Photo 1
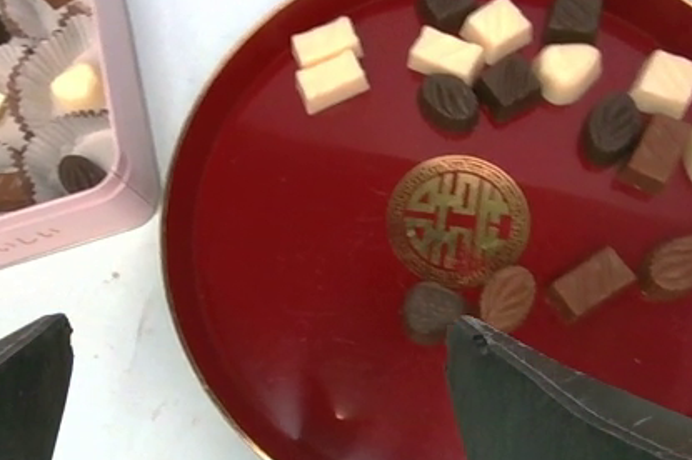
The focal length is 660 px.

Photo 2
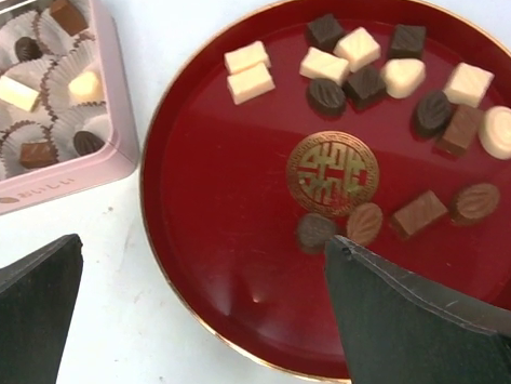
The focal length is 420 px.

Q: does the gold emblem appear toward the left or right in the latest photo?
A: right
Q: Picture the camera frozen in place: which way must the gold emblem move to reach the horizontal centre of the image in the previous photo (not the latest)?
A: left
